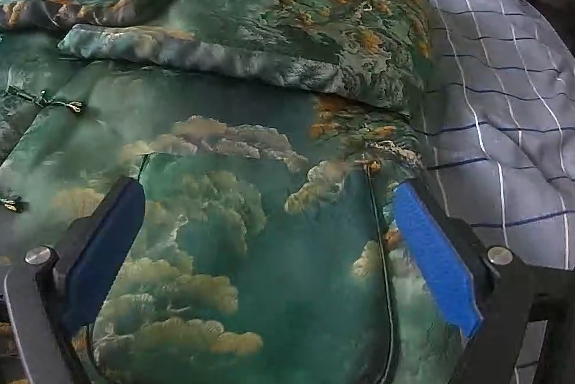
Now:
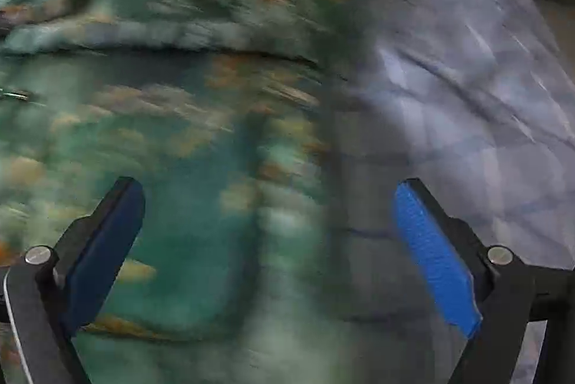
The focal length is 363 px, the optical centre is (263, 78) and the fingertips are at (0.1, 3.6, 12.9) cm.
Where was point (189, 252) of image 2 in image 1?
[311, 323]
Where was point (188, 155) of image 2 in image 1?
[298, 211]
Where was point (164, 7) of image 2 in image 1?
[249, 33]
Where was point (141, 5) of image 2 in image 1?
[222, 27]
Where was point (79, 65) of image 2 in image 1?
[147, 83]
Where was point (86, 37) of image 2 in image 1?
[157, 51]
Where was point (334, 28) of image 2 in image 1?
[423, 81]
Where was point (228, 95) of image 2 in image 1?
[328, 143]
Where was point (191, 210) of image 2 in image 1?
[306, 274]
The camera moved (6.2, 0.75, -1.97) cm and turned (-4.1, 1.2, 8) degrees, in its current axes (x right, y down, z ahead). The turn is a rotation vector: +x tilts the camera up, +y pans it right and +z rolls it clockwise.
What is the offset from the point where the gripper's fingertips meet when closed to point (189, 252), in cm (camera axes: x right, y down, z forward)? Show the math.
Match in image 1: (311, 323)
Lens distortion: too large to triangulate
Estimated depth ≈ 14.7 cm
Right of the camera ≈ -3.3 cm
Down from the camera ≈ 7.8 cm
From the fingertips = (right, down, depth) − fingertips = (-3.3, 7.8, 14.7) − (0.1, 3.6, 12.9) = (-3.4, 4.2, 1.8) cm
Between the fingers? no
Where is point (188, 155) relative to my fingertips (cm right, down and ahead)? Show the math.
Match in image 1: (298, 211)
Lens distortion: small
With the camera's turn undone = (298, 211) rotated by (4.1, -1.2, -8) degrees = (306, 177)
Shift in x = 306 − 188 = 118 px
Pixels from centre = 306 − 263 = 43 px
Depth = (focal length × move right − pixels from centre × move ahead) ÷ shift = (363 × 6.2 − 43 × (-1.97)) ÷ 118 = (2250.6 − (-84.71)) ÷ 118 = 2335.31 ÷ 118 = 19.8 cm
Right of the camera ≈ -4.2 cm
Down from the camera ≈ 4.3 cm
From the fingertips = (right, down, depth) − fingertips = (-4.2, 4.3, 19.8) − (0.1, 3.6, 12.9) = (-4.3, 0.7, 6.9) cm
Between the fingers? no
